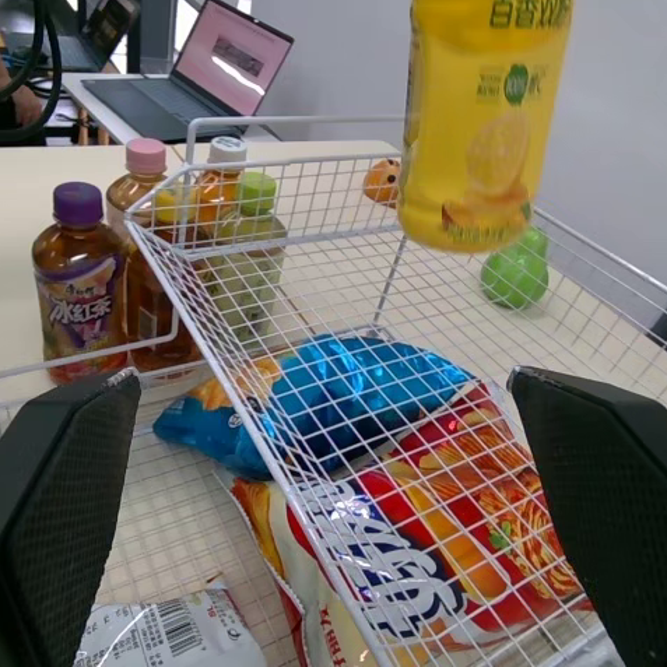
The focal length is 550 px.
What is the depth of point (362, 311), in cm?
54.2
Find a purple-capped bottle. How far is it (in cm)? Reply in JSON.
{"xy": [79, 253], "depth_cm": 33.5}
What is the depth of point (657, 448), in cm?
6.7
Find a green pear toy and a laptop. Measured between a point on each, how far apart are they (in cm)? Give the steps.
Green pear toy: at (513, 271), depth ≈ 59.3 cm
Laptop: at (234, 55), depth ≈ 116.5 cm
Difference across the image ≈ 64.0 cm
Depth difference = 116.5 - 59.3 = 57.2 cm
Total distance = sqrt(difference across the image^2 + depth difference^2) = sqrt(64.0^2 + 57.2^2) = 85.8 cm
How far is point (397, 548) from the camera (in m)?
0.251
